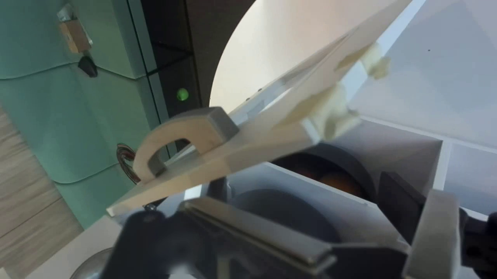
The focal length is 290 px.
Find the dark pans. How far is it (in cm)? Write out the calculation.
Position in the image: (291, 205)
Edges: (243, 192), (334, 228)
Span in pixels = √((334 − 243)² + (228 − 192)²) = 98 px
Actual span ≈ 10.2 cm
Distance = focal length × actual span ÷ span in pixels = 290 × 10.2 ÷ 98 = 30.2 cm
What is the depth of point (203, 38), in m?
1.57
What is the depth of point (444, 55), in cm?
35.2
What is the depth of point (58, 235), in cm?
217.5
